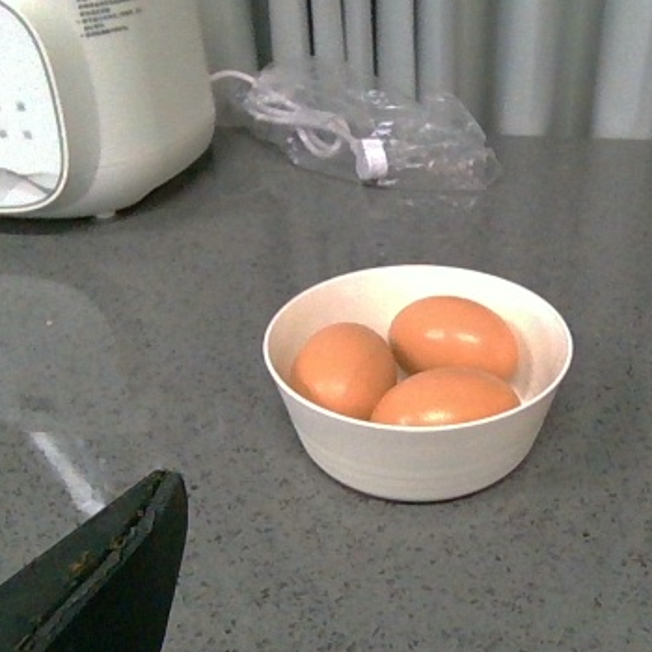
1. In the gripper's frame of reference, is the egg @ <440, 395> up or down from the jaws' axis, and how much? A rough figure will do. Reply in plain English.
In gripper coordinates, the vertical correction needed to align with the egg @ <440, 395> is 8 cm down.
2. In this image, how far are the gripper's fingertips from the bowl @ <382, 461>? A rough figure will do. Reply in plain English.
Straight-line range from the fingertips to the bowl @ <382, 461>: 15 cm.
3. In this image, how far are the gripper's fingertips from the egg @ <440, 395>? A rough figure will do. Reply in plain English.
Straight-line range from the fingertips to the egg @ <440, 395>: 16 cm.
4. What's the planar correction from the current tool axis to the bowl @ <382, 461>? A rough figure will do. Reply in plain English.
The sideways and vertical offset from the gripper's axis to the bowl @ <382, 461> is 2 cm to the left and 9 cm down.
